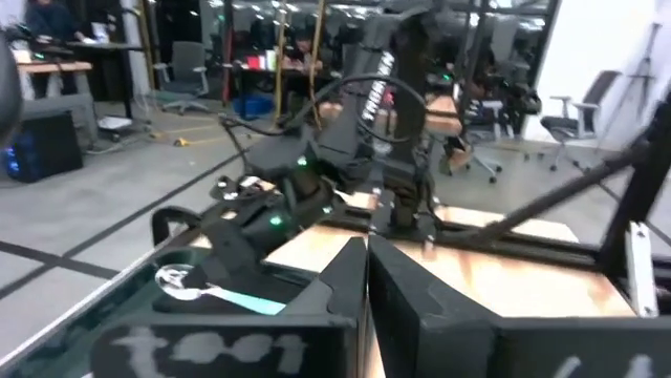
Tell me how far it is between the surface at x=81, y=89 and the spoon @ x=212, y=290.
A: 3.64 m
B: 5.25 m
A: 3.64 m
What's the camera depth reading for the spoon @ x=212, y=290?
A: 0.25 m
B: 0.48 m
B: 0.48 m
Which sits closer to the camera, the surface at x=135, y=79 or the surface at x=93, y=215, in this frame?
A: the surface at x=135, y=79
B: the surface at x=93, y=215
B: the surface at x=93, y=215
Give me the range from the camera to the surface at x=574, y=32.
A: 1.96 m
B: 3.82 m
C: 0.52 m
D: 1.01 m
B: 3.82 m
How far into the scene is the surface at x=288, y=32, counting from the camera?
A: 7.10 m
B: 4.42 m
B: 4.42 m
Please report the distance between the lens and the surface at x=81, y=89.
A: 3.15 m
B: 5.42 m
A: 3.15 m
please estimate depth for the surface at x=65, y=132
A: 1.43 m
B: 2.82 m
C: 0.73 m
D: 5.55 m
B: 2.82 m
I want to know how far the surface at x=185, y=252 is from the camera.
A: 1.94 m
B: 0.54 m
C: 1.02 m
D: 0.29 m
B: 0.54 m
